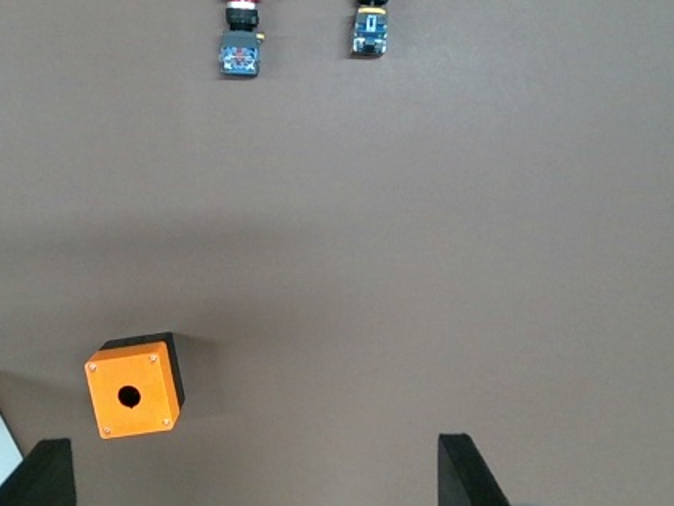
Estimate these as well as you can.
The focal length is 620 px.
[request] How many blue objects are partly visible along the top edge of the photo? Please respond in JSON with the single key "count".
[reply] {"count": 2}
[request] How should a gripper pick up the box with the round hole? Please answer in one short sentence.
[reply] It should grasp the box firmly by two opposite sides and lift it straight up.
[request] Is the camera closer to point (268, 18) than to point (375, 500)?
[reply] Yep.
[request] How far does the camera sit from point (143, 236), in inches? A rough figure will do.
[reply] The z-distance from the camera to point (143, 236) is 24 in.
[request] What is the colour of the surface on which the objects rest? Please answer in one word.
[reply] Grey
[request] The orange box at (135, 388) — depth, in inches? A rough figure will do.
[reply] The scene depth at the orange box at (135, 388) is 23 in.
